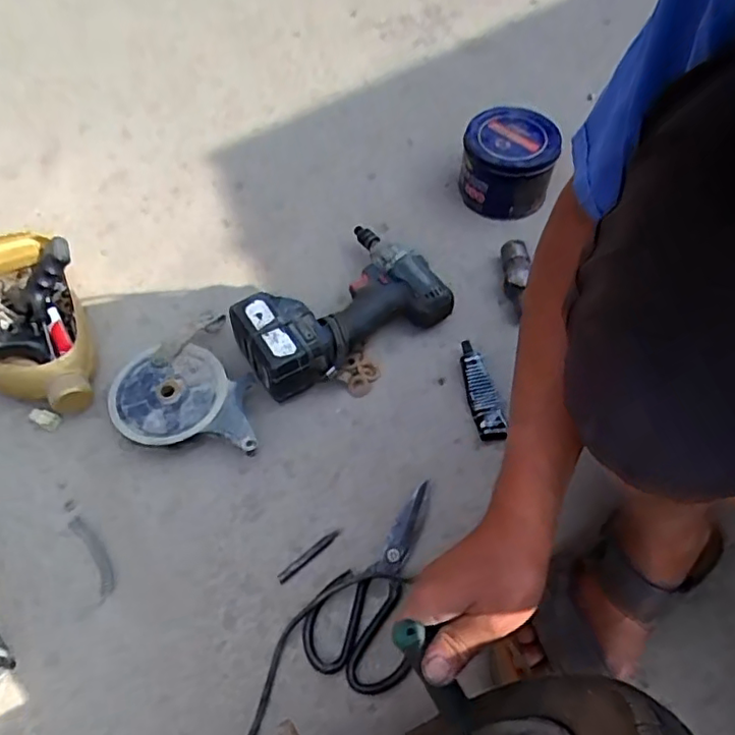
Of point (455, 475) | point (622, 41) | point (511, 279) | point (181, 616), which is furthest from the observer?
point (622, 41)

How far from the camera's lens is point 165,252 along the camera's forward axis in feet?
2.423

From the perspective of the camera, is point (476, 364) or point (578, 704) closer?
point (578, 704)

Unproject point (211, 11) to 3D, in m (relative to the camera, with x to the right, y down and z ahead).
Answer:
(-0.203, -0.463, 0.778)

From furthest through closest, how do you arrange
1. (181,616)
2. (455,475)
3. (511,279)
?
(511,279), (455,475), (181,616)

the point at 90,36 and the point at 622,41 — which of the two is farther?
the point at 622,41

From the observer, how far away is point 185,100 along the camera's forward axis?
2.572 feet

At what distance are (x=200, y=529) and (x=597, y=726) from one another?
1.323 feet

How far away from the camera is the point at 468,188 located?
2.489 feet

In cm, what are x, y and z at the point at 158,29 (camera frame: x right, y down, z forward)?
(-26.5, -42.9, 75.7)

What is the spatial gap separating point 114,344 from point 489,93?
0.629 meters

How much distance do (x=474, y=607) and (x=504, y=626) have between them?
0.021 m

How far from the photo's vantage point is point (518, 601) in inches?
15.03

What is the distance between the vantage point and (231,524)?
23.46 inches

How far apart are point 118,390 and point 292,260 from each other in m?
0.259

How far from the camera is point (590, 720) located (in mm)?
316

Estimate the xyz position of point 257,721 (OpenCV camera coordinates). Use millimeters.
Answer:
(-94, 301, 508)

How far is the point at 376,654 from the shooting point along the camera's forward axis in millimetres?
530

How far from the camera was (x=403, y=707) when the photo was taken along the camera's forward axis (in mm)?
510

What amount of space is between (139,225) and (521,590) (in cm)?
61.6

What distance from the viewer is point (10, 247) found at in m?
0.672

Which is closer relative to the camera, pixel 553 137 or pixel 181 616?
pixel 181 616

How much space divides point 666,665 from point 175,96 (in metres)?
0.836
